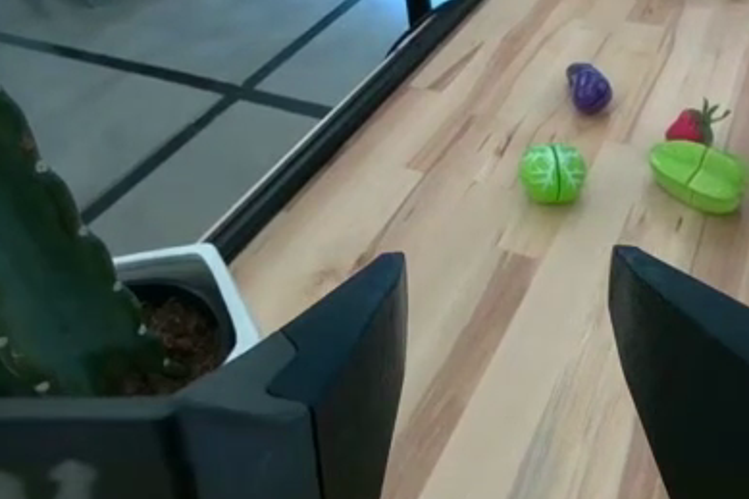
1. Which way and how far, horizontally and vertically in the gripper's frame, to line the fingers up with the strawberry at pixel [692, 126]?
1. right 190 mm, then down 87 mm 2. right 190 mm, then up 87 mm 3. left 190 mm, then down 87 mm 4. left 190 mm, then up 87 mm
1
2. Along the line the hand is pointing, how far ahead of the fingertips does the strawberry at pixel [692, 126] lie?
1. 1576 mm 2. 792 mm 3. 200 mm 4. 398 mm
4
